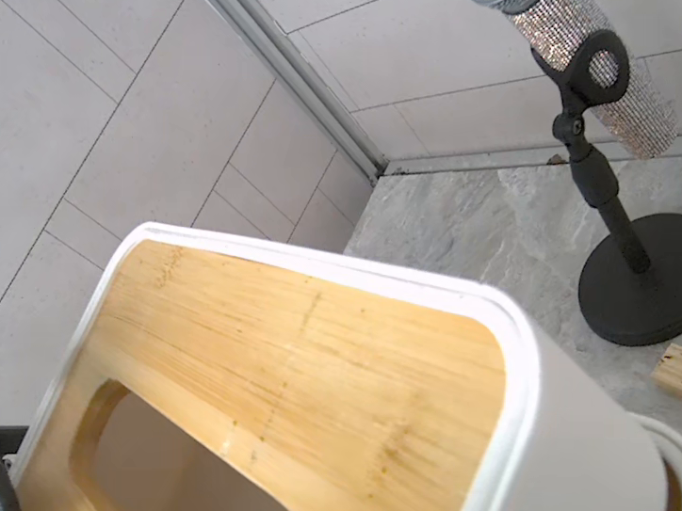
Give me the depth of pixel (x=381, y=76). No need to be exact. 31 inches.
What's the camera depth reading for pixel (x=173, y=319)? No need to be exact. 8 inches.
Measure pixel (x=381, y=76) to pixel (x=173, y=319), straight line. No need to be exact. 25 inches.
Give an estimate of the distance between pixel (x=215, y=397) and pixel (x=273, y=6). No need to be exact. 27 inches.
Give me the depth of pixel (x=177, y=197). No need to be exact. 30 inches.
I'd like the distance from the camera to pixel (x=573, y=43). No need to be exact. 16 inches.
